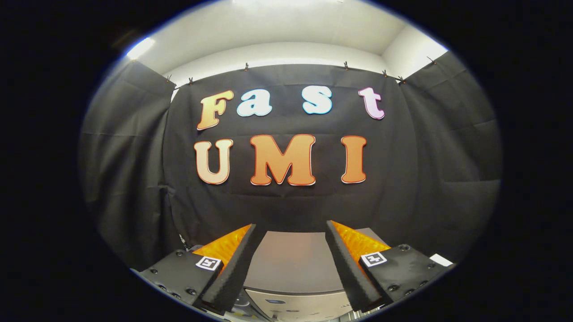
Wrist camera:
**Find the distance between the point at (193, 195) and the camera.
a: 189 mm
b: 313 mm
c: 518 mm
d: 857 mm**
d

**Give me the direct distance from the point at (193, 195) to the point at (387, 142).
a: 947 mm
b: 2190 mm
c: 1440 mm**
c

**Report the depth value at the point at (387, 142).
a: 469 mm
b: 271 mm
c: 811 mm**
c

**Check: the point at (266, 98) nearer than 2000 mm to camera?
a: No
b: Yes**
b

